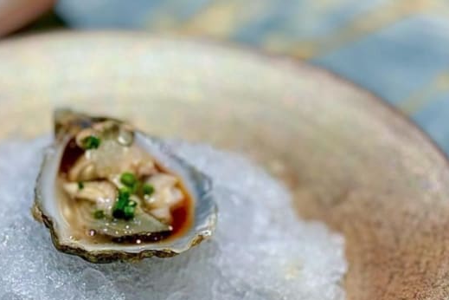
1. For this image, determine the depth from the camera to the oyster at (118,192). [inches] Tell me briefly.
That's 18.2 inches.
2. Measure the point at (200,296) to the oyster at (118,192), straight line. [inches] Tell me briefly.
Around 2.0 inches.
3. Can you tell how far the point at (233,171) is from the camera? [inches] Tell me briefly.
It's roughly 20.4 inches from the lens.
